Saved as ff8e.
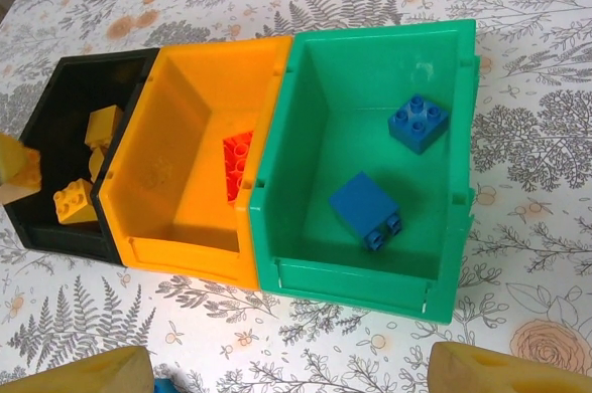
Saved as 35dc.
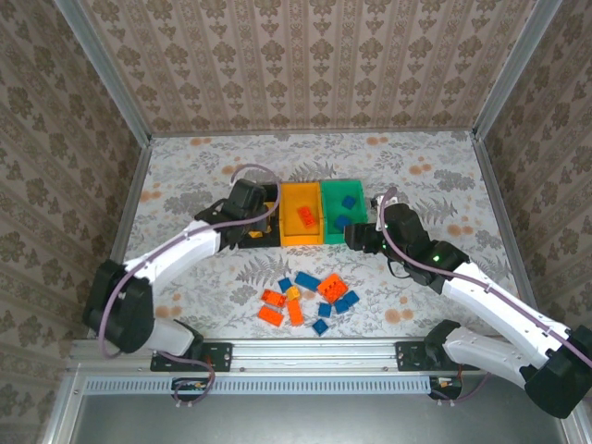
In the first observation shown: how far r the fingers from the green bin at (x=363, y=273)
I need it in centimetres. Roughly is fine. 15
